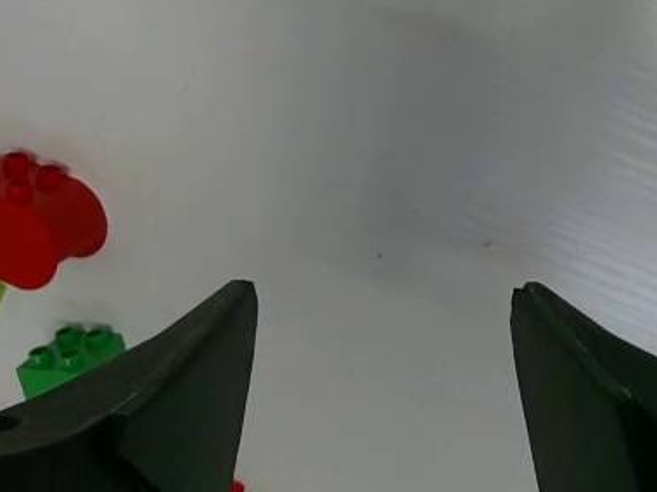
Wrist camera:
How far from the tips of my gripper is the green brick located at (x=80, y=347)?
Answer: 0.208 metres
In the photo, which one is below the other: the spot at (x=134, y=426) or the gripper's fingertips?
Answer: the spot at (x=134, y=426)
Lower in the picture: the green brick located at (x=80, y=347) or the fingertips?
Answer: the green brick located at (x=80, y=347)
